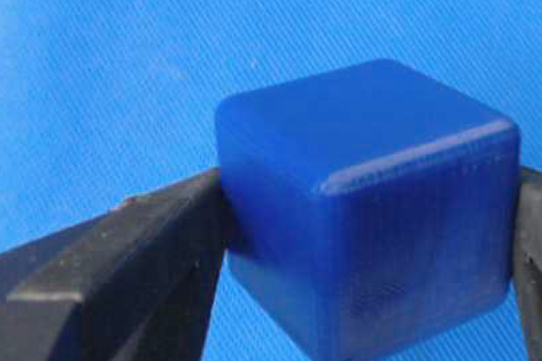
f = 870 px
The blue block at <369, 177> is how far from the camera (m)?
Looks like 0.118 m.
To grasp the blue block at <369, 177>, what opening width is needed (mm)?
About 50 mm across.
